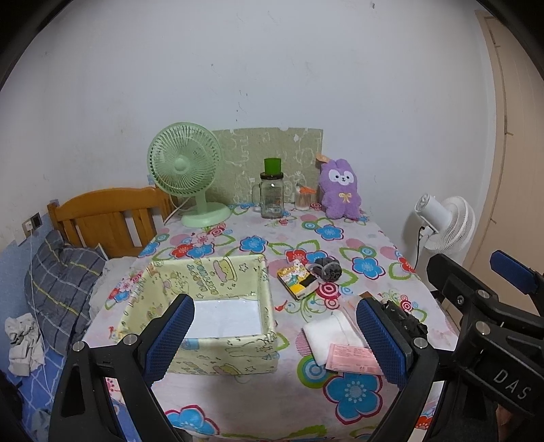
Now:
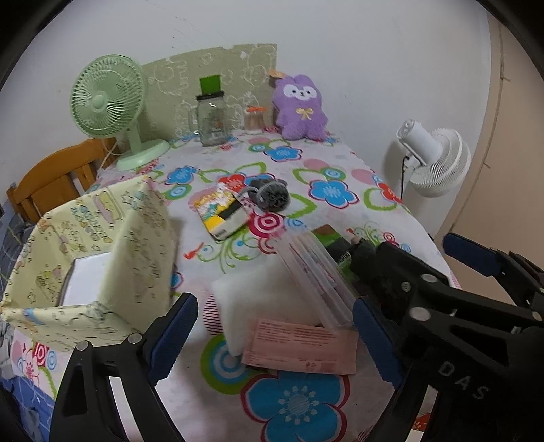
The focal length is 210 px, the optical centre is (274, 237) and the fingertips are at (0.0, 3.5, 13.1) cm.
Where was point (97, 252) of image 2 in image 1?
[199, 299]
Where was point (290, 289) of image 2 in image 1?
[350, 329]
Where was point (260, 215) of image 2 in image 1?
[323, 284]
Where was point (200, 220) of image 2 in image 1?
[281, 284]
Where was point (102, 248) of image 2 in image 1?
[205, 297]
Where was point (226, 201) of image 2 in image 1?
[304, 274]
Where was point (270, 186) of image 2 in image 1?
[331, 265]
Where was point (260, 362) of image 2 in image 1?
[336, 367]
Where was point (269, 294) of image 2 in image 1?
[339, 331]
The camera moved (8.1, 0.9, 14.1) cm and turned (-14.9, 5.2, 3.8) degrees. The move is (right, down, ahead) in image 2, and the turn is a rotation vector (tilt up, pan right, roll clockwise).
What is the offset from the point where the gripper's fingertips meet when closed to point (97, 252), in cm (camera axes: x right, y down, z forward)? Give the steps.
Match in image 1: (199, 299)
Lens distortion: too large to triangulate
Estimated depth ~ 21.1 cm
Right of the camera ~ -24.3 cm
Down from the camera ~ 2.1 cm
Offset = (right, down, depth) - fingertips = (-24.3, 2.1, 21.1) - (0.0, 3.5, 13.1) = (-24.3, -1.4, 8.0) cm
Between the fingers? no
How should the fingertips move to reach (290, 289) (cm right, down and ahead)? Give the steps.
Match in image 1: (350, 329)
Lens distortion: too large to triangulate
Estimated depth ~ 17.7 cm
Right of the camera = (x - centre x) * depth / focal length = (290 - 274) * 17.7 / 210 = 1.3 cm
Down from the camera = (y - centre y) * depth / focal length = (289 - 237) * 17.7 / 210 = 4.4 cm
Offset = (right, down, depth) - fingertips = (1.3, 4.4, 17.7) - (0.0, 3.5, 13.1) = (1.3, 0.9, 4.6) cm
Between the fingers? no
